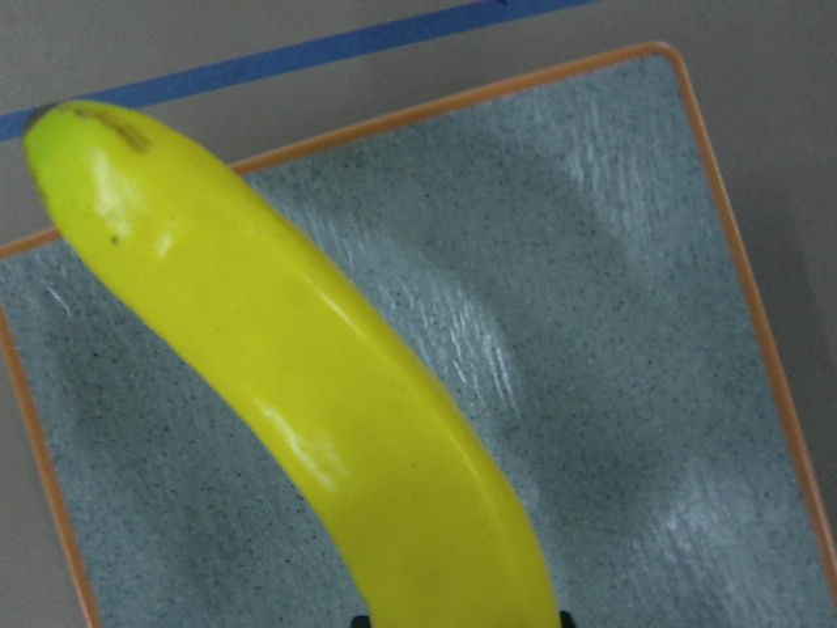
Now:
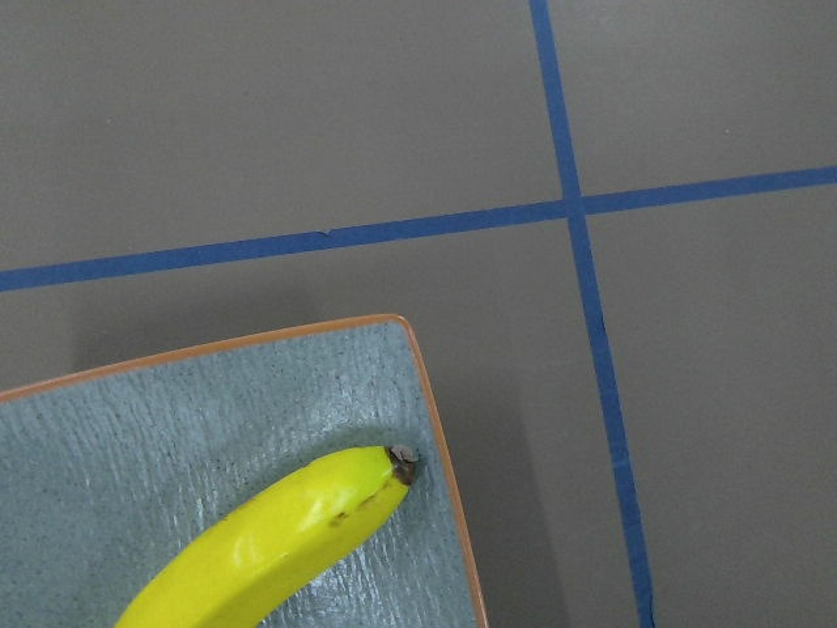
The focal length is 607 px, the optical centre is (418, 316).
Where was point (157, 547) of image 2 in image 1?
hidden
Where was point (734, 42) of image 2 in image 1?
out of view
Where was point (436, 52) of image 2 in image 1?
out of view
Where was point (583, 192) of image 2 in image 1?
out of view
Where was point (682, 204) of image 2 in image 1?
out of view
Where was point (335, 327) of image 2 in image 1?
[565, 73]
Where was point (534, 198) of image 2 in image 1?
out of view
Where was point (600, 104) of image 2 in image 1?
out of view
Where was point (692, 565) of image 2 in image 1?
out of view
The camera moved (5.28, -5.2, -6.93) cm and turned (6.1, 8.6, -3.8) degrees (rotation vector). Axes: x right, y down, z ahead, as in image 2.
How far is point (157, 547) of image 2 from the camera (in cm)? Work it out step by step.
Match in image 1: hidden, so can't triangulate
Depth ≈ 25.4 cm
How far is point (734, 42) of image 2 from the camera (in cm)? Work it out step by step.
Match in image 1: out of view, so can't triangulate
Depth ≈ 35.2 cm
